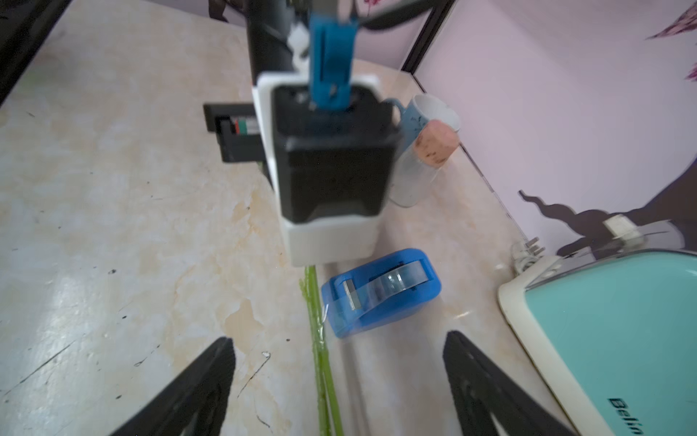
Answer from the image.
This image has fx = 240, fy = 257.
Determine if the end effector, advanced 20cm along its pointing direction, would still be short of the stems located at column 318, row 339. No
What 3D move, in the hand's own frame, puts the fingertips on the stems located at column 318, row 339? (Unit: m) Left 0.02m / down 0.12m / forward 0.10m
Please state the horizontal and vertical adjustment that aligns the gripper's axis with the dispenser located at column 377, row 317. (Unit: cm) Right 3cm / down 10cm
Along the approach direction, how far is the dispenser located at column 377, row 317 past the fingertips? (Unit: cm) 11cm
